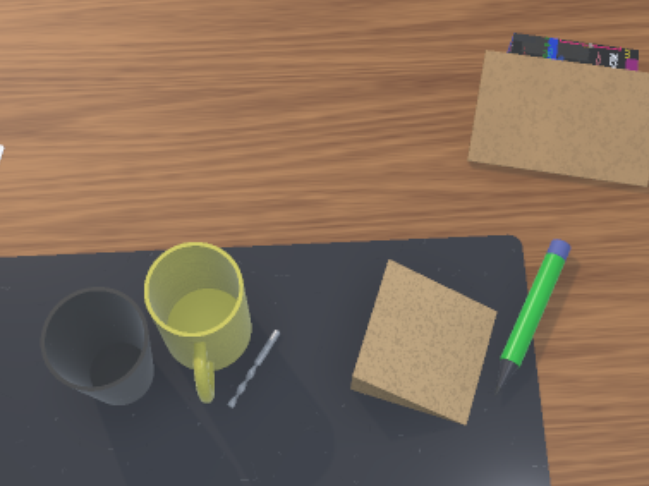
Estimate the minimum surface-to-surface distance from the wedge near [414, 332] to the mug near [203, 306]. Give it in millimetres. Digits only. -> 90
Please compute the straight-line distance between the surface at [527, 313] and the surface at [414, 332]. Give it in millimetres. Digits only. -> 96
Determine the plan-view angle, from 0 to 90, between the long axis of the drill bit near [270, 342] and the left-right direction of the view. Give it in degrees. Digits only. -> 59
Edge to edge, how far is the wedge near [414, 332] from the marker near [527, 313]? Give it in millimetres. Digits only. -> 13
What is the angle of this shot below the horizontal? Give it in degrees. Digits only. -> 70
